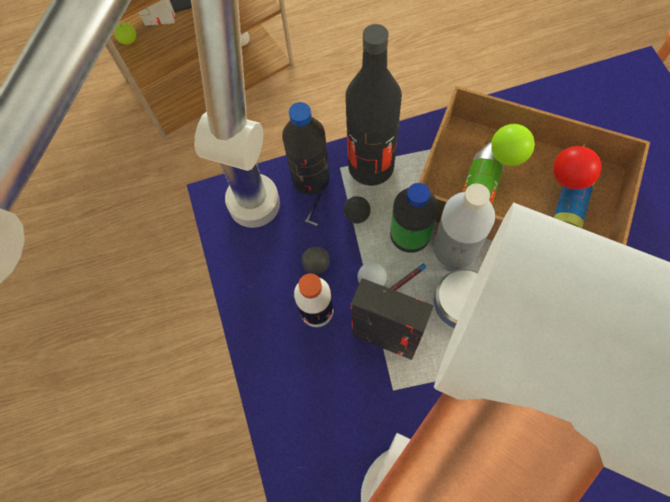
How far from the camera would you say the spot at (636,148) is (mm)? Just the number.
874
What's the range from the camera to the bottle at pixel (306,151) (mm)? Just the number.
811
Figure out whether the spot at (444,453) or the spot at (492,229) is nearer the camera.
spot at (444,453)
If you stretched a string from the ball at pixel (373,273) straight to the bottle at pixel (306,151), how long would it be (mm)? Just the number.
199
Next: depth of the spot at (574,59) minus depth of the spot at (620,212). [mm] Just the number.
1172
